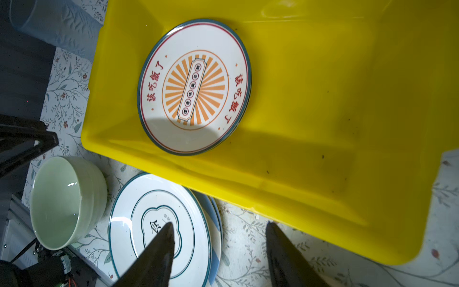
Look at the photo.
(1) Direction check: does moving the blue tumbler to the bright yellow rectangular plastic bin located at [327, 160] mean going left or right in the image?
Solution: right
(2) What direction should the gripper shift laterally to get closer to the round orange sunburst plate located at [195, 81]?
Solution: left
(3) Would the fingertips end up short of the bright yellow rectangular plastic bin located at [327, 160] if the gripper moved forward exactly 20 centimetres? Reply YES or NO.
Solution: NO
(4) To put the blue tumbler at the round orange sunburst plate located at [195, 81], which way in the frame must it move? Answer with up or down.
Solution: down
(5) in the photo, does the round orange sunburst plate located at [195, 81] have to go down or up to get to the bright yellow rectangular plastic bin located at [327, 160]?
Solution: down
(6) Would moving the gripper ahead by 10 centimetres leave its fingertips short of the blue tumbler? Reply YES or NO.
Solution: YES
